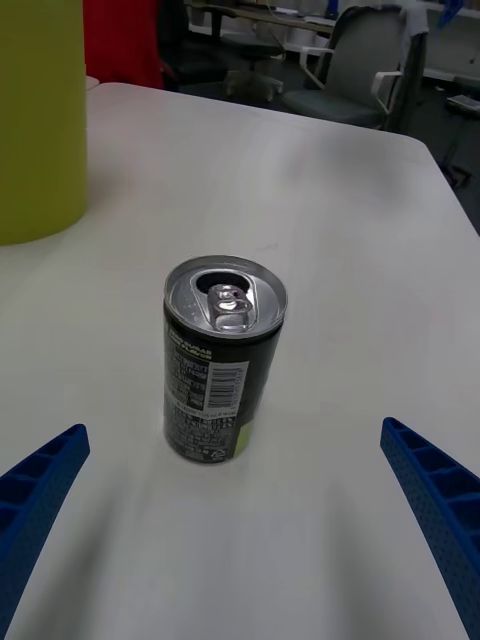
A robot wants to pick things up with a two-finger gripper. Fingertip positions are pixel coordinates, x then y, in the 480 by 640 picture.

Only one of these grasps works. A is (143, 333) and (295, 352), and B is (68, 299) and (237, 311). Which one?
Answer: A

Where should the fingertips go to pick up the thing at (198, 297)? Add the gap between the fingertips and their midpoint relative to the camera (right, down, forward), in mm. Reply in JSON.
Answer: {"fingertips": [[141, 330], [297, 352]], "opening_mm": 74, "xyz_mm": [-9, 9, 184]}

